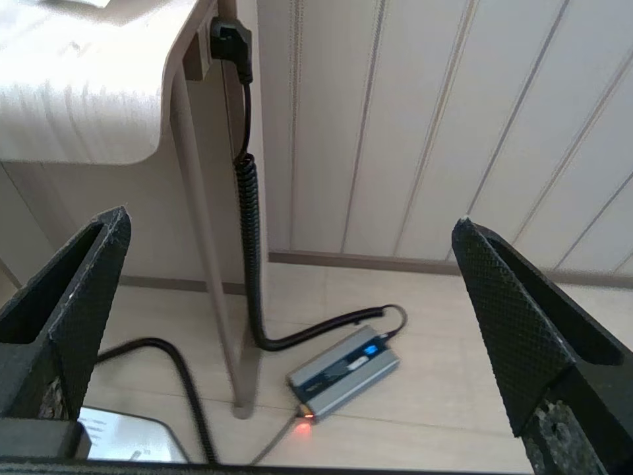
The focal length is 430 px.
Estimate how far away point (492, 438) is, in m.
0.812
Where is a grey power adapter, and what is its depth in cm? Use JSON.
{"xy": [332, 378], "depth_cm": 87.1}
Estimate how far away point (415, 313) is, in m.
0.981
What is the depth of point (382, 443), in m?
0.813
